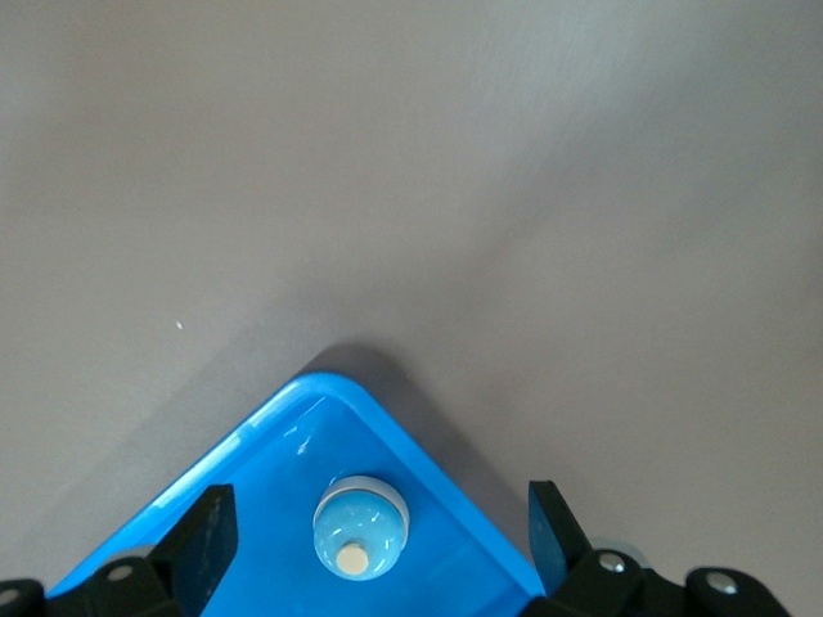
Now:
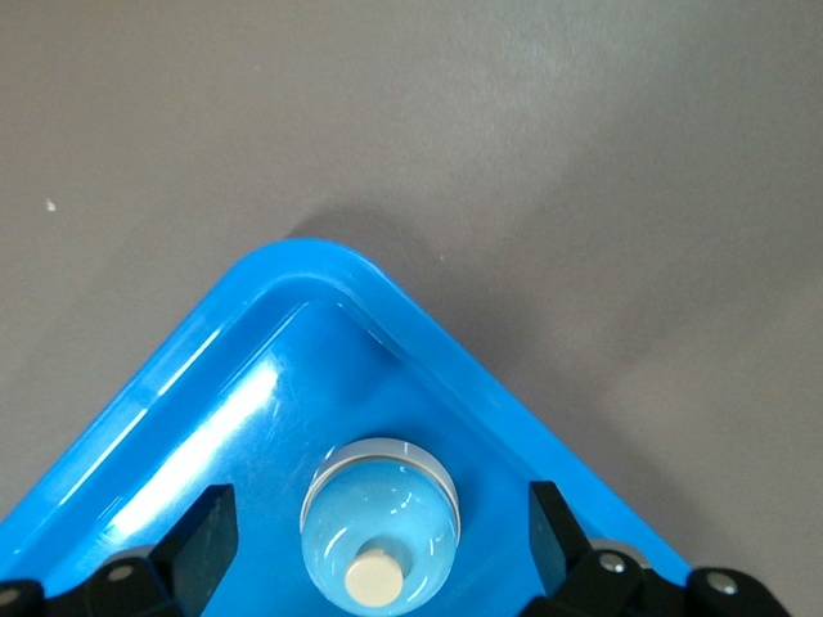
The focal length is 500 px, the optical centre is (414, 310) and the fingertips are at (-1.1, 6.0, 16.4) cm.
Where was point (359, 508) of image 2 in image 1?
[348, 519]
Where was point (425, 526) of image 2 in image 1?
[384, 532]
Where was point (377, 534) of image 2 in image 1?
[356, 535]
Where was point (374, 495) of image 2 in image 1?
[357, 512]
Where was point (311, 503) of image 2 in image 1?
[321, 511]
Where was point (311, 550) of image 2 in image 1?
[318, 539]
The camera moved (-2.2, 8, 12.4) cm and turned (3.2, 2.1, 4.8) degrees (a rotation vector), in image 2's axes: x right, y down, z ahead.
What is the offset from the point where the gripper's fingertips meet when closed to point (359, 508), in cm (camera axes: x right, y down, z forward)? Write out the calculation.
Match in image 1: (348, 519)
Lens distortion: small
Without the rotation = (348, 519) rotated by (-3.2, -2.1, -4.8) degrees = (347, 560)
Parallax in y = 560 - 508 = 52 px
Pixels from centre = 560 - 310 = 250 px
Depth = (focal length * move down - pixels from centre * move ahead) / parallax = (500 * 8 - 250 * 12.4) / 52 = (4000 - 3100) / 52 = 900 / 52 = 17.3 cm
Right of the camera = (x - centre x) * depth / focal length = (359 - 414) * 17.3 / 500 = -1.9 cm
Down from the camera = (y - centre y) * depth / focal length = (508 - 310) * 17.3 / 500 = 6.9 cm
From the fingertips = (right, down, depth) - fingertips = (-1.9, 6.9, 17.3) - (-1.1, 6.0, 16.4) = (-0.8, 0.9, 0.9) cm
If I closed now, would that point be between the fingertips? maybe
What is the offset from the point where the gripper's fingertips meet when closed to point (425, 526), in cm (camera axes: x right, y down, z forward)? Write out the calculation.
Match in image 1: (384, 532)
Lens distortion: small
Without the rotation = (384, 532) rotated by (-3.2, -2.1, -4.8) degrees = (385, 569)
Parallax in y = 569 - 526 = 43 px
Pixels from centre = 569 - 310 = 259 px
Depth = (focal length * move down - pixels from centre * move ahead) / parallax = (500 * 8 - 259 * 12.4) / 43 = (4000 - 3211.6) / 43 = 788.4 / 43 = 18.3 cm
Right of the camera = (x - centre x) * depth / focal length = (425 - 414) * 18.3 / 500 = 0.4 cm
Down from the camera = (y - centre y) * depth / focal length = (526 - 310) * 18.3 / 500 = 7.9 cm
From the fingertips = (right, down, depth) - fingertips = (0.4, 7.9, 18.3) - (-1.1, 6.0, 16.4) = (1.5, 1.9, 1.9) cm
If I closed now, would that point be between the fingertips? no
